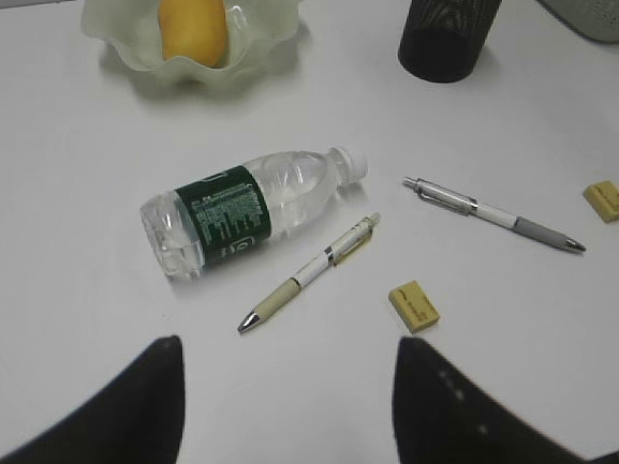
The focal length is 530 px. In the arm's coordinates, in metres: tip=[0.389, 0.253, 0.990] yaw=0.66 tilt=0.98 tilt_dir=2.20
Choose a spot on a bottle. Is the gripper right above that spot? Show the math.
Bottle: at (239, 211)
Spot straight below the gripper: below the image
Offset right in the image ≈ -0.022 m
Offset up in the image ≈ 0.182 m
Image right, in the arm's axes = (cos(yaw), sin(yaw)) = (cos(0.66), sin(0.66)) = (0.790, 0.613)
Image up, in the arm's axes = (-sin(yaw), cos(yaw)) = (-0.613, 0.790)
Move = offset right × image right + offset up × image up = -0.022 × (0.790, 0.613) + 0.182 × (-0.613, 0.790) = (-0.129, 0.130) m
Goal = tip + move = (0.389, 0.253) + (-0.129, 0.130) = (0.260, 0.383) m
Distance to move = √((-0.129)² + 0.130²) = 0.183 m
Lined up (within 0.02 m)? 0.183 ≥ 0.02, so no
